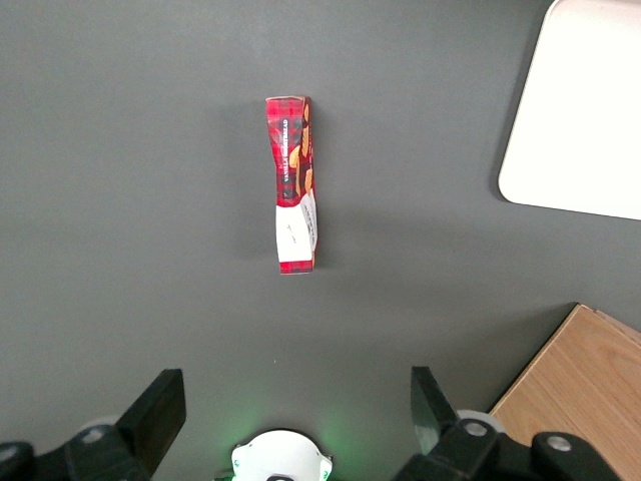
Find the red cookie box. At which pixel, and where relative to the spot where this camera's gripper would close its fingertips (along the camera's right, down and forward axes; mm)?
(293, 185), offset (-24, -125, 311)

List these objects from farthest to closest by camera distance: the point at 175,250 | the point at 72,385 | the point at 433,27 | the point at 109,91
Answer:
1. the point at 72,385
2. the point at 175,250
3. the point at 109,91
4. the point at 433,27

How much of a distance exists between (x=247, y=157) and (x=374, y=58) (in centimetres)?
21.3

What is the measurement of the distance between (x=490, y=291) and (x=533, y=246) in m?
0.09

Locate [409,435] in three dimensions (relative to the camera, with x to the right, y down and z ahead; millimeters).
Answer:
(159, 352, 718)

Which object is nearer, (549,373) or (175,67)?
(175,67)

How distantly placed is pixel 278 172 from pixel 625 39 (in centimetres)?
46.1

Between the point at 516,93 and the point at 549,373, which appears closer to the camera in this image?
the point at 516,93

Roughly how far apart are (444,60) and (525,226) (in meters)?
0.27

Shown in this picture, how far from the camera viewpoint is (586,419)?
1.718 feet

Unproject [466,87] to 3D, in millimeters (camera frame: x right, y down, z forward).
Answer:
(188, -208, 508)

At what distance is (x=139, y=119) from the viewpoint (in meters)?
0.53

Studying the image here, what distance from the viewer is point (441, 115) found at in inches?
20.51

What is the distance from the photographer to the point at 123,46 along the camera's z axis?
1.627ft

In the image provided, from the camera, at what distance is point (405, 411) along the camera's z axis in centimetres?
69.9

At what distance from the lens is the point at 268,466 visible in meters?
0.65

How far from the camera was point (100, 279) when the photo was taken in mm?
612

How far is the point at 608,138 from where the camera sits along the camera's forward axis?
526mm
